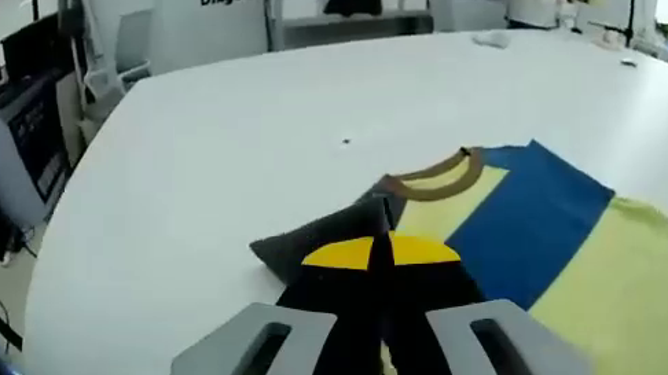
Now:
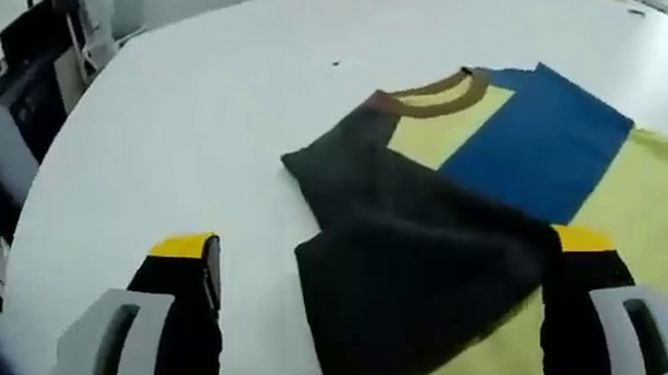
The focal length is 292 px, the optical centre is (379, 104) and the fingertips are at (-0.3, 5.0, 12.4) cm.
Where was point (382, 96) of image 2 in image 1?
[390, 180]
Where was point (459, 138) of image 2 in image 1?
[459, 218]
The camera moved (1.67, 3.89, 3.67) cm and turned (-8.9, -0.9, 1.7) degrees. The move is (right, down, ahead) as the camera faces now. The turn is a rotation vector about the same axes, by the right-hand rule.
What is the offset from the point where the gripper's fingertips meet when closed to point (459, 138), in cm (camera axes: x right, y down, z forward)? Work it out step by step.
Match in image 1: (459, 218)
Lens distortion: too large to triangulate
Estimated depth ≈ 24.0 cm
Right of the camera ≈ 6.8 cm
Down from the camera ≈ 2.8 cm
Offset = (right, down, depth) − fingertips = (6.8, 2.8, 24.0) − (-0.3, 5.0, 12.4) = (7.1, -2.2, 11.6) cm
If I closed now, would that point be between the fingertips? no
